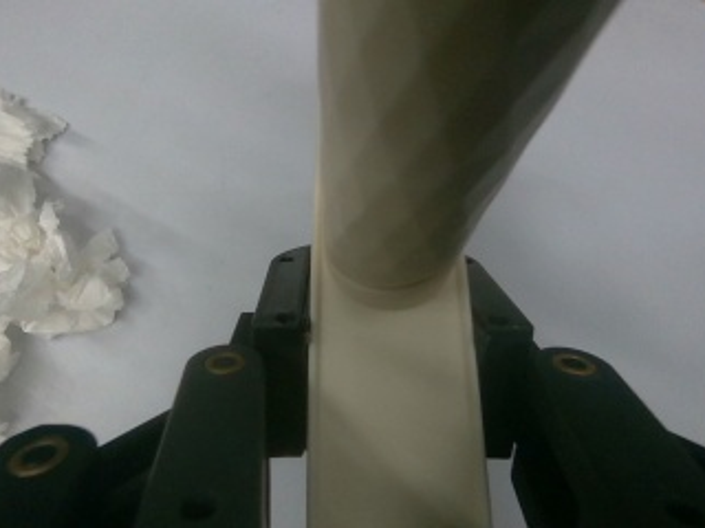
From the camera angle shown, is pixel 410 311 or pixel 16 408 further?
pixel 16 408

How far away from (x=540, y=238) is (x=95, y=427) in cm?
17.2

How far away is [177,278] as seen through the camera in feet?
0.57

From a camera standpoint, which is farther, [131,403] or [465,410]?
[131,403]

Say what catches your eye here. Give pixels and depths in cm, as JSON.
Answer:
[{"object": "brush handle", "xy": [395, 364], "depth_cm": 7.9}]

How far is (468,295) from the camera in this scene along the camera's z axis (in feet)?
0.28

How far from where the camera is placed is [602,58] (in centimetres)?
22.5

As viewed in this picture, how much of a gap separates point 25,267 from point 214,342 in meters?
0.06

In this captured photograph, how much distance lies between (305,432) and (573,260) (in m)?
0.14

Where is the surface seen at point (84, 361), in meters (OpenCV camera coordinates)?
(-0.093, 0.034, 0.160)

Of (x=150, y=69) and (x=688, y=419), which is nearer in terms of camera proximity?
(x=688, y=419)

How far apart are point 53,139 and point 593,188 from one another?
225mm

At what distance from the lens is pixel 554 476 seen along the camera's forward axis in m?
0.06

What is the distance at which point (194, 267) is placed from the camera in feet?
0.58

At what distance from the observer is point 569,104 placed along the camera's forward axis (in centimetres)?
21.3

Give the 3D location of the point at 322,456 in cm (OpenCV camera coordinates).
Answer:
(-0.5, 2.9, 7.2)

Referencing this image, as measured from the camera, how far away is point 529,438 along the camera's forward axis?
0.234 ft

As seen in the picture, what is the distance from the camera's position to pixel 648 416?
63 millimetres
